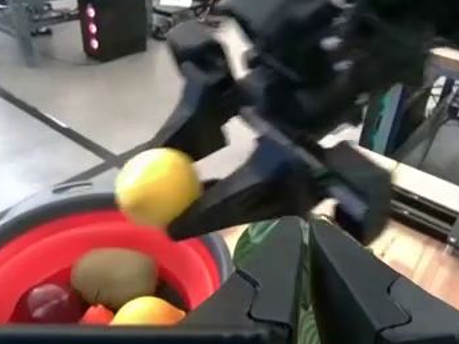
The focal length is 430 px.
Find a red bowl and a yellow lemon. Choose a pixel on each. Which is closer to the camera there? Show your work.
Red bowl: pixel (42, 254), depth: about 35.6 cm
Yellow lemon: pixel (158, 184), depth: about 21.6 cm
Compare the depths: 21.6 < 35.6
Answer: yellow lemon
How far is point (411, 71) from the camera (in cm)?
28.2
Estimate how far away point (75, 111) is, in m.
2.695
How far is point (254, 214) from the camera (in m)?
0.239
